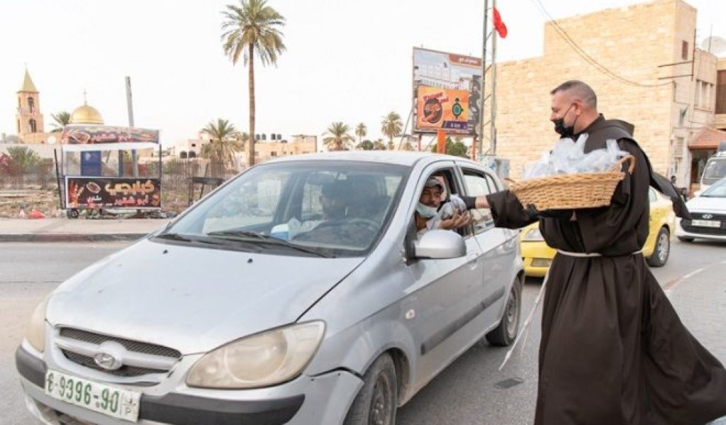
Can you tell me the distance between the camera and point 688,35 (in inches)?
1291

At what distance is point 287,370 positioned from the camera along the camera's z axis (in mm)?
2189

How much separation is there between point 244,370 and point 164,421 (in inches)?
13.9

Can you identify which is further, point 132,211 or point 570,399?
point 132,211

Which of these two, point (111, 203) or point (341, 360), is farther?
point (111, 203)

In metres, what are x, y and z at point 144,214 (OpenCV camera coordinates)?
(-6.12, 0.07, 15.74)

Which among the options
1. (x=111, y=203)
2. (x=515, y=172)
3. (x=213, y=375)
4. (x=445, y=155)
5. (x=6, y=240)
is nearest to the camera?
(x=213, y=375)

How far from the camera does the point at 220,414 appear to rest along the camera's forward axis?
210 cm

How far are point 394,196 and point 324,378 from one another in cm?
133

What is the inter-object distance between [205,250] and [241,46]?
93.8 feet

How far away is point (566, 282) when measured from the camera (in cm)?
275

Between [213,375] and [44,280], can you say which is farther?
[44,280]

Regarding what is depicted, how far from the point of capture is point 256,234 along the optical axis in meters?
3.19

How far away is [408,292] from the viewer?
289 centimetres

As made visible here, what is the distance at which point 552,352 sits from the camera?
8.93 ft

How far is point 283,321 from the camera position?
226 centimetres

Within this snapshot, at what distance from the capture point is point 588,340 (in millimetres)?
2598

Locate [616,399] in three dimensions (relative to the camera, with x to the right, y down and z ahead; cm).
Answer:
(118, 87, 260)

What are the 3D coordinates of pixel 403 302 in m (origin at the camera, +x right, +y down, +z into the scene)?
(0.21, 0.45, 2.84)

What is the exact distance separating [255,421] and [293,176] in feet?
6.39

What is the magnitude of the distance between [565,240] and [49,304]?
246 centimetres

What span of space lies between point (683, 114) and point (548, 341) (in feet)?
117

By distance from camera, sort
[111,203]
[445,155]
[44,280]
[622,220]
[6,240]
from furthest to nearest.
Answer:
[111,203] → [6,240] → [44,280] → [445,155] → [622,220]
